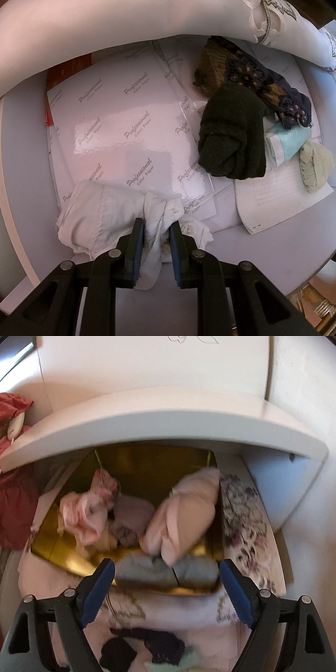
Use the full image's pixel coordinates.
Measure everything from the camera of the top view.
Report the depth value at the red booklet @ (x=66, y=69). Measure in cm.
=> 14.4 cm
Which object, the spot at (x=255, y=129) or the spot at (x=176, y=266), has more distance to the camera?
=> The spot at (x=255, y=129)
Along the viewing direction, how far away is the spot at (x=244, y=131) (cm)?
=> 11.7 cm
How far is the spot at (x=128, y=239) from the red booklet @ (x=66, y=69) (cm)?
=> 21.0 cm
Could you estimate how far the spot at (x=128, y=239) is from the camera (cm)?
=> 8.8 cm
